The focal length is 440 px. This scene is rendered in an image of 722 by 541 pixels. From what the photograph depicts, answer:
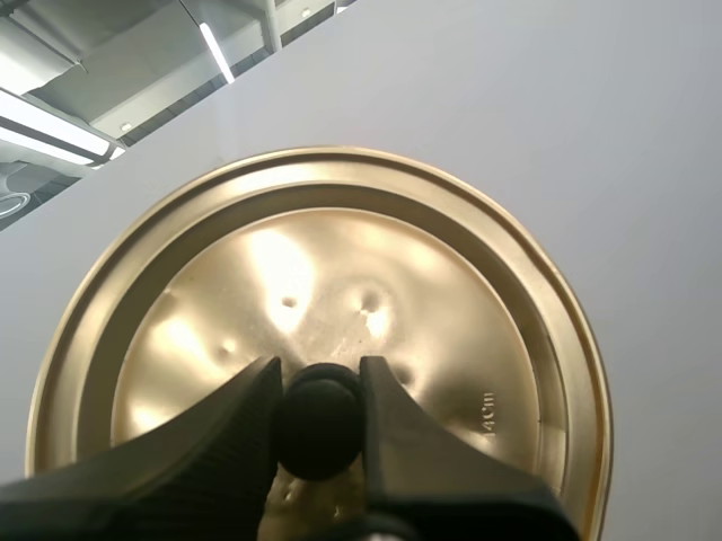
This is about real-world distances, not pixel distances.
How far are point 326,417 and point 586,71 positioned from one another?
31.4cm

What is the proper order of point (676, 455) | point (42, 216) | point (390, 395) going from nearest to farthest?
point (390, 395) → point (676, 455) → point (42, 216)

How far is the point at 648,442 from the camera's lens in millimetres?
250

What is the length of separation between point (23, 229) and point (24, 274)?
0.033 metres

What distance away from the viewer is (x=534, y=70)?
0.313 m

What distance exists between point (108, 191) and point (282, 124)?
0.127m

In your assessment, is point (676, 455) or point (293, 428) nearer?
point (293, 428)

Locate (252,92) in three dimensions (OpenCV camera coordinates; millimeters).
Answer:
(-84, -127, 315)

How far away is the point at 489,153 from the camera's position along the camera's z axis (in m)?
0.297

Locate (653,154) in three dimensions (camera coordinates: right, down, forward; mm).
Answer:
(191, -77, 291)

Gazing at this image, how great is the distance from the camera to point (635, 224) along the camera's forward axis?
0.916 ft

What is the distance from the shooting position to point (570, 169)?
291 mm

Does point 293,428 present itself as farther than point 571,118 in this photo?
No

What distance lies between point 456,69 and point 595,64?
0.326ft

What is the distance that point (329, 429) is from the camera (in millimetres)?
115

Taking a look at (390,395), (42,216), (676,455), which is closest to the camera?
(390,395)

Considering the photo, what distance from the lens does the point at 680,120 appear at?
0.971 ft

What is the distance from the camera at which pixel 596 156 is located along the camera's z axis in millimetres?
293

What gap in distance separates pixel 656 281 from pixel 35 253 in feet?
1.297

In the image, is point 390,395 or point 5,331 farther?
point 5,331

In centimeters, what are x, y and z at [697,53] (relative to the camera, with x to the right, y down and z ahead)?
(23.5, -15.4, 31.0)

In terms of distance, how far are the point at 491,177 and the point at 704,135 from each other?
0.147 m

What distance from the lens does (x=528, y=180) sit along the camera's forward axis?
11.43 inches
